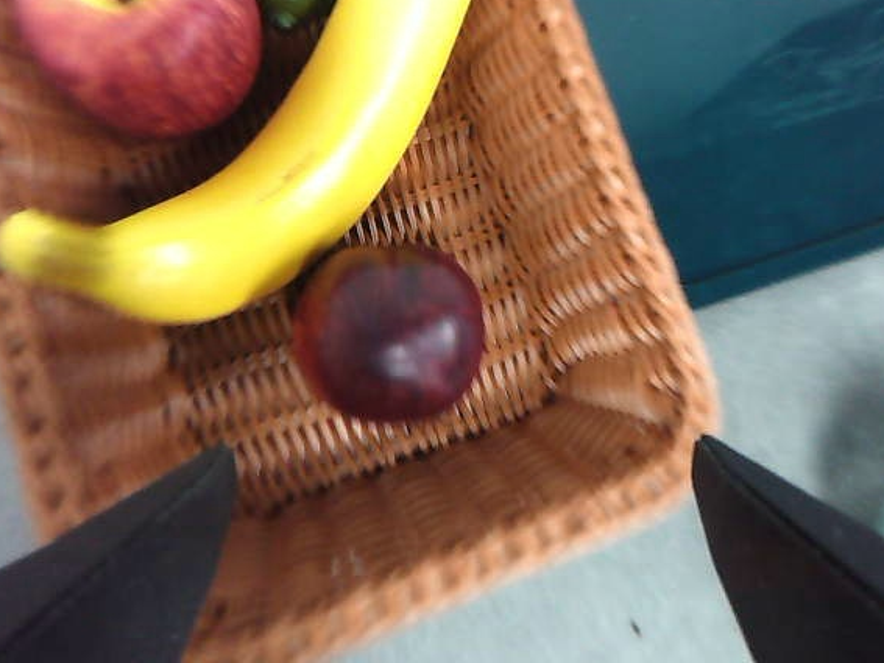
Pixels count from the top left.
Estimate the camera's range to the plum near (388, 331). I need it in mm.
Maybe 203 millimetres.

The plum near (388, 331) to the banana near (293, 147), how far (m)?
Looks like 0.071 metres.

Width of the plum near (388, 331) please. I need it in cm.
Something like 5.9 centimetres.

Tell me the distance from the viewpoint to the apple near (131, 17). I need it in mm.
It's roughly 201 millimetres from the lens.

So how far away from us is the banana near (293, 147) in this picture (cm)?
Roughly 22.8 centimetres from the viewpoint.

